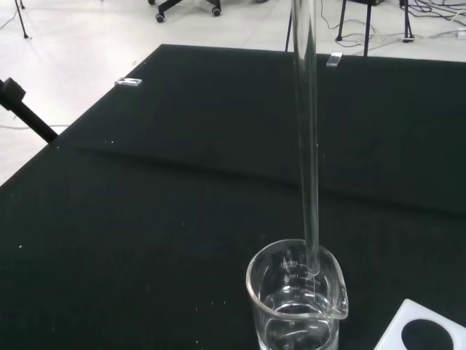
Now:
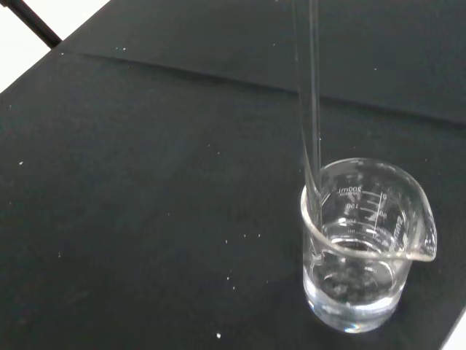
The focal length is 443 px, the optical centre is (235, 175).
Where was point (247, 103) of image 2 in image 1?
[217, 187]
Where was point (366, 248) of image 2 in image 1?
[309, 310]
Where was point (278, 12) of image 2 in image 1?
[245, 107]
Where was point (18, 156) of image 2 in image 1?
[18, 241]
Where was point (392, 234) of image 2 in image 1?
[326, 297]
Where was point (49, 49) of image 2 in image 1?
[46, 144]
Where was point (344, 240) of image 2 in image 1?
[291, 304]
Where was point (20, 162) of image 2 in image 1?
[20, 246]
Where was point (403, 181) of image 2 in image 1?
[325, 255]
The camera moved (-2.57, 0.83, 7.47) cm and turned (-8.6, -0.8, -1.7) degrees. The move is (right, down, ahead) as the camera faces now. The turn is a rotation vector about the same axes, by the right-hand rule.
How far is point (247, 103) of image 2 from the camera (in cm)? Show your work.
Match in image 1: (217, 187)
Lens distortion: small
With the camera's turn undone = (217, 187) rotated by (8.6, 0.8, 1.7) degrees = (224, 120)
Disparity in x = 224 - 247 = -23 px
Pixels from centre = 224 - 235 = -11 px
Depth = (focal length * move right - pixels from centre * move ahead) / disparity = (443 * (-2.57) - (-11) * 7.47) / (-23) = (-1138.51 - (-82.17)) / (-23) = -1056.34 / (-23) = 45.9 cm
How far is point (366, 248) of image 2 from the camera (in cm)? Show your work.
Match in image 1: (309, 310)
Lens distortion: small
With the camera's turn undone = (309, 310) rotated by (8.6, 0.8, 1.7) degrees = (310, 242)
Disparity in x = 310 - 366 = -56 px
Pixels from centre = 310 - 235 = 75 px
Depth = (focal length * move right - pixels from centre * move ahead) / disparity = (443 * (-2.57) - 75 * 7.47) / (-56) = (-1138.51 - 560.25) / (-56) = -1698.76 / (-56) = 30.3 cm
